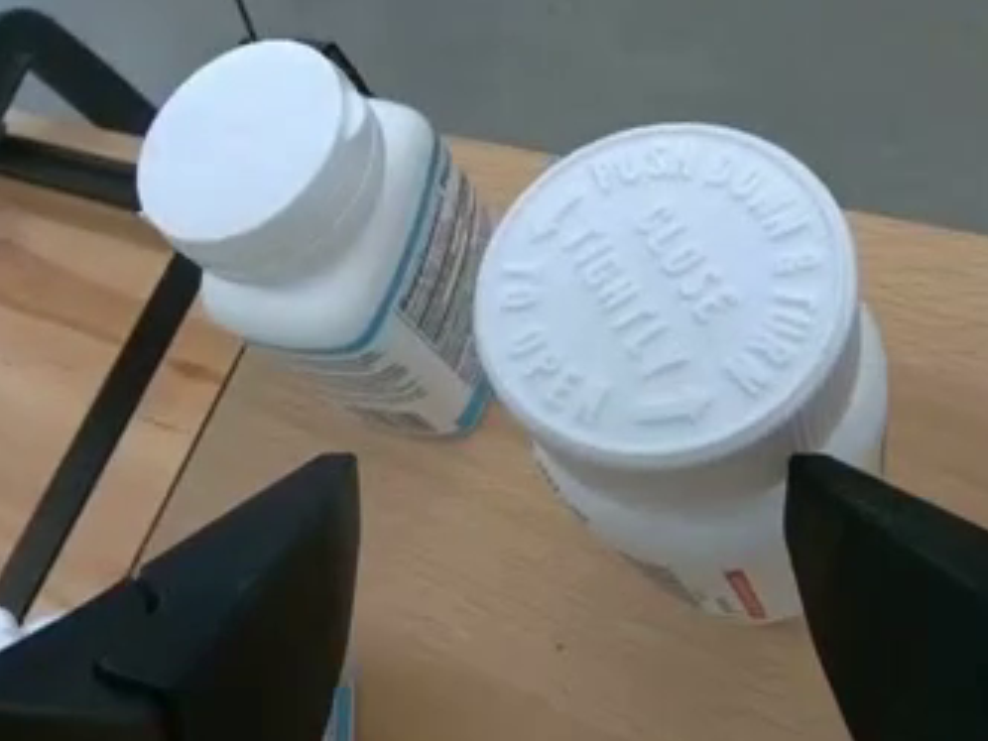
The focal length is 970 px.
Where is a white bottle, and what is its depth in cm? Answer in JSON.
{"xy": [305, 188], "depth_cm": 14.9}
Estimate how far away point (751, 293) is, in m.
0.106
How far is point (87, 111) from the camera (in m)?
0.593
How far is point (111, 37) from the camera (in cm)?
206.1
